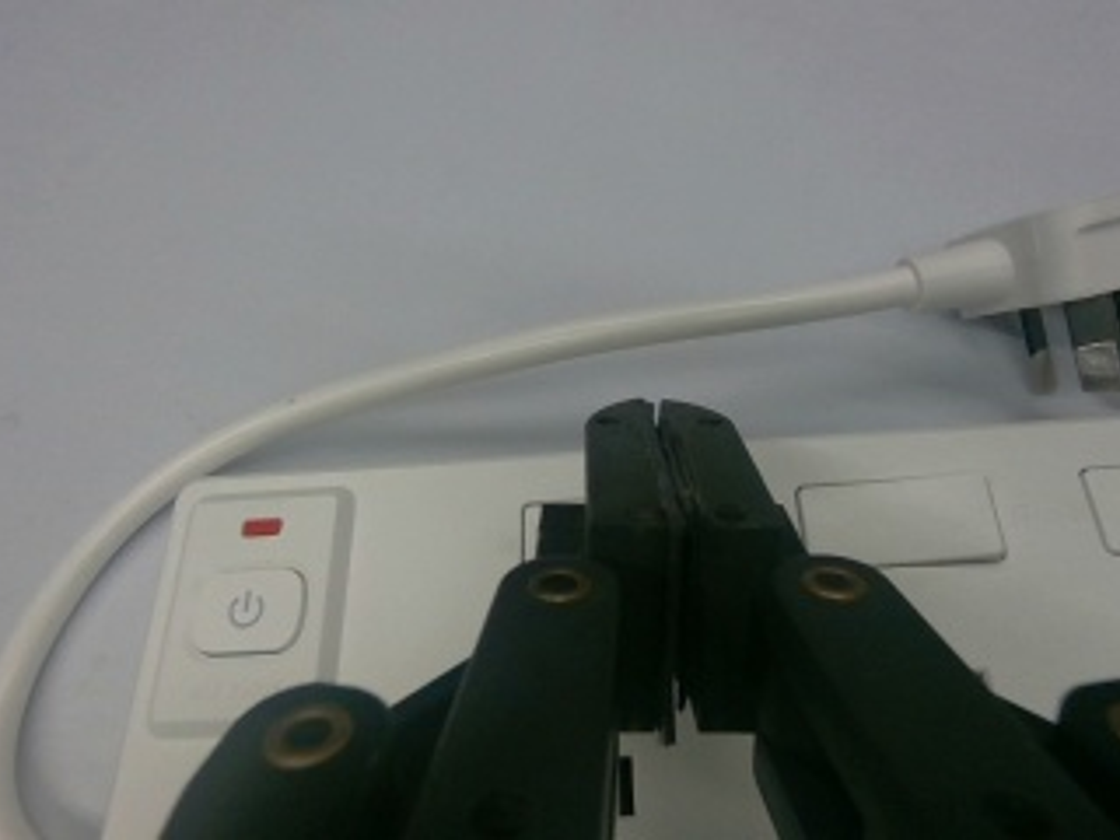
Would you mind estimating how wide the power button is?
17 mm
